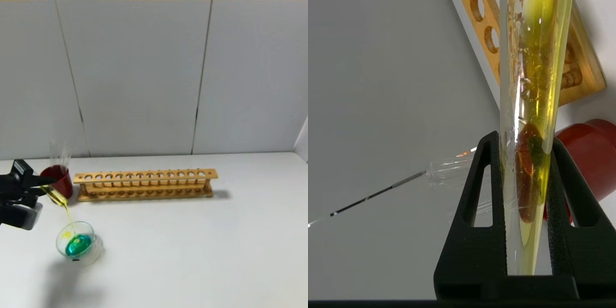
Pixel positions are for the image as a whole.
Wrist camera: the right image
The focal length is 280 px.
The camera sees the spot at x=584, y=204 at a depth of 8.6 cm.
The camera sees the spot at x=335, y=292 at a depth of 36.7 cm.
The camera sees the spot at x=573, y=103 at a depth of 28.9 cm.
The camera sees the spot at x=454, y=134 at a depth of 43.0 cm.
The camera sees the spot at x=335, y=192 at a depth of 37.5 cm.
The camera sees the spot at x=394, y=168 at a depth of 40.0 cm.
